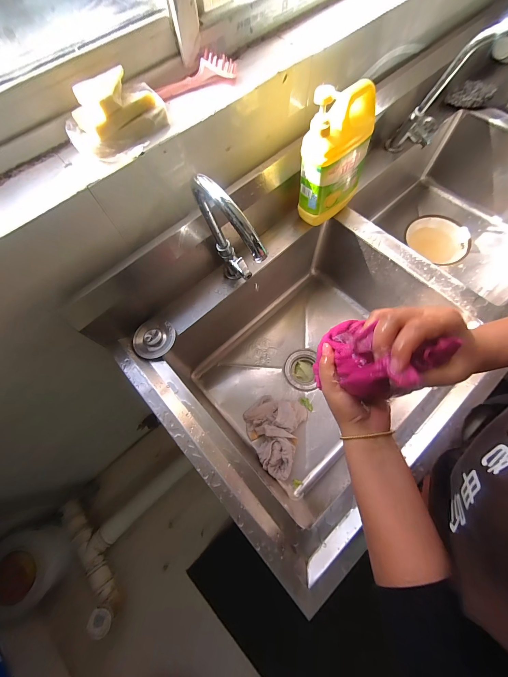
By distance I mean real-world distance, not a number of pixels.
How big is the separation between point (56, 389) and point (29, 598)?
843 mm

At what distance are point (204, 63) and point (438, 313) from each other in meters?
0.498

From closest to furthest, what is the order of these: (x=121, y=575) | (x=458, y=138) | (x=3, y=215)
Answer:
(x=3, y=215) < (x=458, y=138) < (x=121, y=575)

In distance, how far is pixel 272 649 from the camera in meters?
1.013

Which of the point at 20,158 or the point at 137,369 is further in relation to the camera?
the point at 137,369

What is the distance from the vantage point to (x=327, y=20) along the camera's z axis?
0.533m

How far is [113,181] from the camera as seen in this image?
0.388 meters

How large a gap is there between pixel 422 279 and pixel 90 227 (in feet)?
2.072

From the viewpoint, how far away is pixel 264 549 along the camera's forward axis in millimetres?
403

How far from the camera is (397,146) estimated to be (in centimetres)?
72.7

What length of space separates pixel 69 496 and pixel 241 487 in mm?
1035

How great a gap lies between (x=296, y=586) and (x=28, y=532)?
116.4cm

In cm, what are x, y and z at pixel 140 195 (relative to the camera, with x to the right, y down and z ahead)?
(-18.1, -22.8, 43.0)

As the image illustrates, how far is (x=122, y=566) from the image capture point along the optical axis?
41.29 inches

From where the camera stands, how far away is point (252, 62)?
460mm

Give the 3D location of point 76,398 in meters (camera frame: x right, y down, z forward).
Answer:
(-0.540, 0.182, 0.821)

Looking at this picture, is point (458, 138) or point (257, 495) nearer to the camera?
point (257, 495)

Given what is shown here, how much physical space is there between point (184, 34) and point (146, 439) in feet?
4.338

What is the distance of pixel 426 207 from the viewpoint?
38.30 inches

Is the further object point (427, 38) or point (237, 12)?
point (427, 38)

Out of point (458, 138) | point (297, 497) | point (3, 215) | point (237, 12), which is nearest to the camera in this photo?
point (3, 215)

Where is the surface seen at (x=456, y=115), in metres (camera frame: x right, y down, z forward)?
(0.590, -0.651, 0.788)

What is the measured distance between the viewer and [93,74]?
0.370 meters
